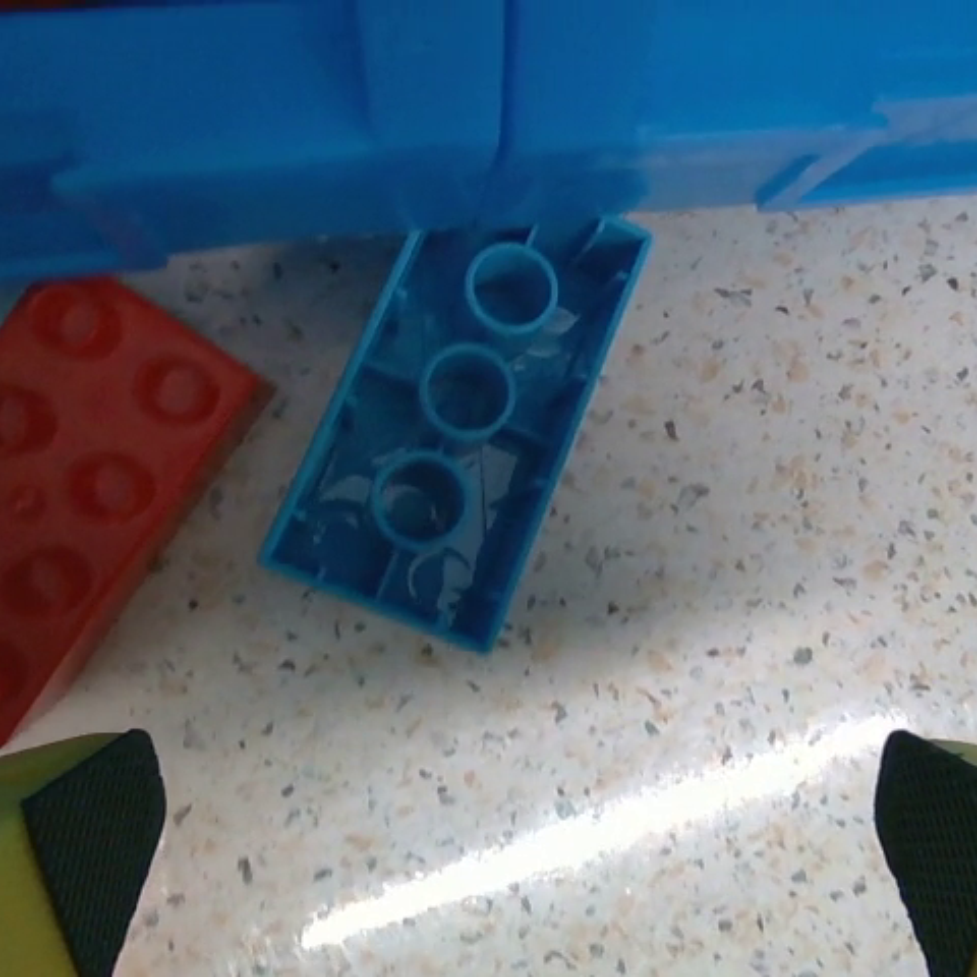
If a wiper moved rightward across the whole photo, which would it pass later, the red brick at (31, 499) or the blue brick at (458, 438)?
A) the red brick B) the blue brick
B
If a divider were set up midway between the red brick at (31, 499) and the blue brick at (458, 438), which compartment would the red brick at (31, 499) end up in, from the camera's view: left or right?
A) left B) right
A
